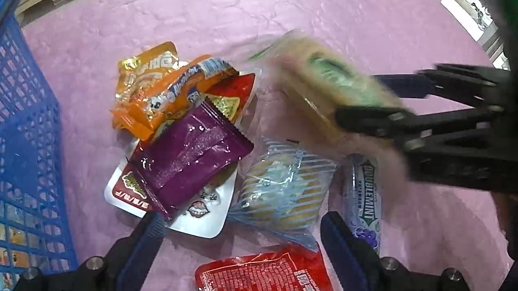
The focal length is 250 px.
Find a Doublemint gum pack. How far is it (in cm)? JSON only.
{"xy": [364, 198], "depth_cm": 15.1}
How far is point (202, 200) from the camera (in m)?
0.156
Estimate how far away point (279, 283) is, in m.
0.138
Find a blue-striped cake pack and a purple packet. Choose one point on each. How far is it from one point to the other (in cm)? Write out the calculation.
Blue-striped cake pack: pixel (281, 191), depth ≈ 15.5 cm
Purple packet: pixel (193, 154), depth ≈ 16.3 cm
Offset across the image ≈ 6.2 cm
Depth offset = 16.3 - 15.5 = 0.8 cm
Straight-line distance = √(offset across the image² + depth offset²) = √(6.2² + 0.8²) = 6.3 cm
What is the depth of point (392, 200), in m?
0.177
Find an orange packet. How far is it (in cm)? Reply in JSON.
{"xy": [165, 98], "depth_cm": 16.1}
